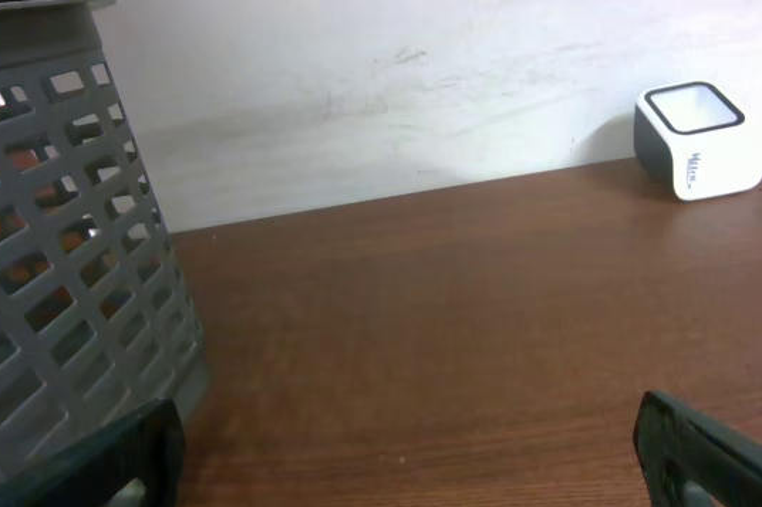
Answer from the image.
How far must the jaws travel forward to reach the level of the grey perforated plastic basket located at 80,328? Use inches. Around 5.7 in
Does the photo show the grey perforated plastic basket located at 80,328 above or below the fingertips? Above
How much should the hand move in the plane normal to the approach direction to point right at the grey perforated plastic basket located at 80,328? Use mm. Left: 189 mm, down: 79 mm
